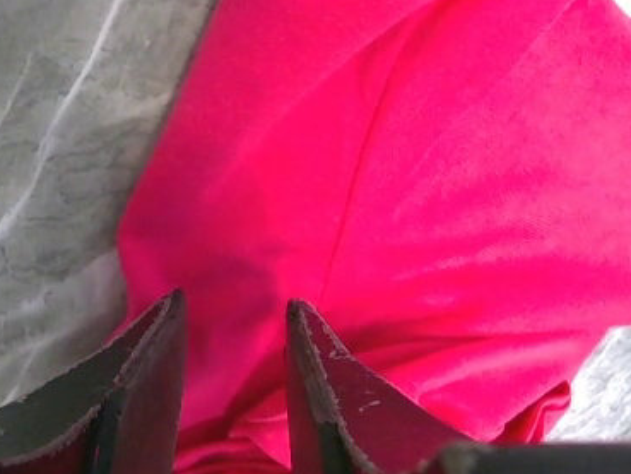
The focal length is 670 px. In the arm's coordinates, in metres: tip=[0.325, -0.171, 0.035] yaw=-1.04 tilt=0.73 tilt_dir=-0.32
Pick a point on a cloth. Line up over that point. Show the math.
Cloth: at (424, 139)
Spot straight below the gripper: (204, 288)
Gap right in the image: about 0.057 m
Gap up in the image: about 0.030 m
Image right, in the arm's axes = (cos(yaw), sin(yaw)) = (cos(-1.04), sin(-1.04)) = (0.506, -0.862)
Image up, in the arm's axes = (-sin(yaw), cos(yaw)) = (0.862, 0.506)
Move = gap right * image right + gap up * image up = 0.057 * (0.506, -0.862) + 0.030 * (0.862, 0.506) = (0.055, -0.034) m
Target = tip + move = (0.325, -0.171) + (0.055, -0.034) = (0.380, -0.205) m
Distance to move = sqrt(0.055^2 + (-0.034)^2) = 0.065 m
Already lined up (within 0.02 m)? 0.065 >= 0.02, so no
